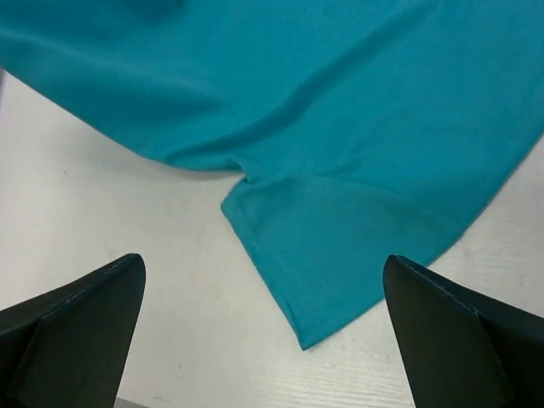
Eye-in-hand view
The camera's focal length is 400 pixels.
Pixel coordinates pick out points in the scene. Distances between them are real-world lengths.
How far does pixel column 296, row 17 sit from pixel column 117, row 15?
Roughly 0.187m in a straight line.

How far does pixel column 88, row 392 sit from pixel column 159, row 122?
Roughly 0.318m in a straight line.

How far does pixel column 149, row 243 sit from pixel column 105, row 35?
Roughly 0.217m in a straight line.

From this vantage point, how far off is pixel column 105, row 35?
I'd estimate 0.403m.

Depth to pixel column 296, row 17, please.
The camera is 0.364m from pixel column 296, row 17.

